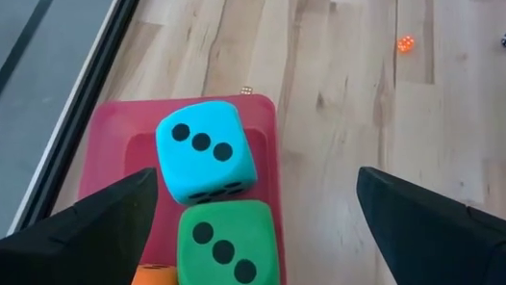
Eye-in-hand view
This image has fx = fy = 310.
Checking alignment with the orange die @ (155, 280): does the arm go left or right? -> left
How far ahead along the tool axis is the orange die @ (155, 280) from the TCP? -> 8.7 cm
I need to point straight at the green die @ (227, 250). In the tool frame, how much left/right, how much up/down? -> 1.4 cm to the left; 11.9 cm down
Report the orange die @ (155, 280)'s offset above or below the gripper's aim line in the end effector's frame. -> 14.0 cm down
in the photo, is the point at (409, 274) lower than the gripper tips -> yes
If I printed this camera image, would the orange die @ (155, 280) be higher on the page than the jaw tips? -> no
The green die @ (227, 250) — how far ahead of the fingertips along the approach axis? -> 9.6 cm
